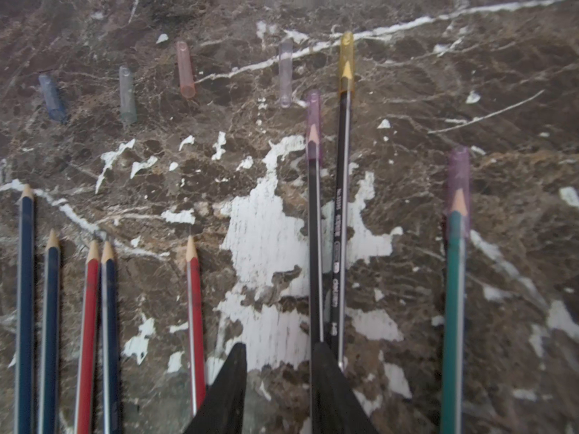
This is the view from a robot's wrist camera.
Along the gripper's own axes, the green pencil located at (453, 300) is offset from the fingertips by three inches right, zero inches up and one inch forward.
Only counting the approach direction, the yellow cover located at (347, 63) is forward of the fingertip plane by five inches.
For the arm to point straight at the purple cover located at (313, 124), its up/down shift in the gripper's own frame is three inches up.
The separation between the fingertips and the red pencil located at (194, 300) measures two inches.
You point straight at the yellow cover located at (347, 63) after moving two inches right and four inches up.
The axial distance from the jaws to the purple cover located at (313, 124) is four inches.
